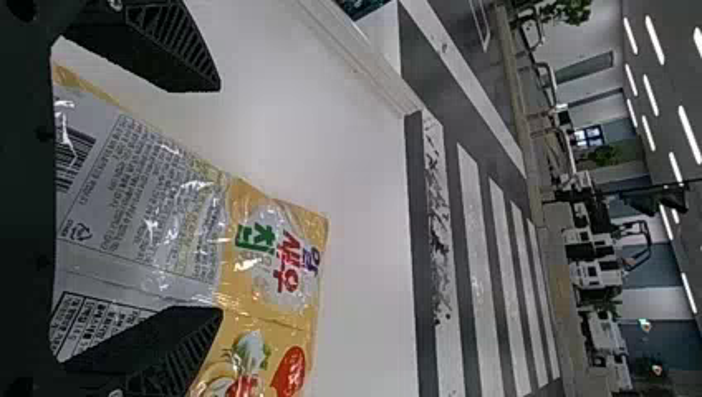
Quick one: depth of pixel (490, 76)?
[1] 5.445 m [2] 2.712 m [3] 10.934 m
[1]
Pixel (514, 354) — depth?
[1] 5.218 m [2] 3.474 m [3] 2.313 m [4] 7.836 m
[2]
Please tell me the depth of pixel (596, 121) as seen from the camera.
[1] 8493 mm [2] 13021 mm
[2]
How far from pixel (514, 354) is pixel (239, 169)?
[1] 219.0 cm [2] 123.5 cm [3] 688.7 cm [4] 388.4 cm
[4]
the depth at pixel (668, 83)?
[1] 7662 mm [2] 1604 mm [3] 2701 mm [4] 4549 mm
[1]
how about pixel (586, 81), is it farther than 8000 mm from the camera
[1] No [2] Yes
[2]
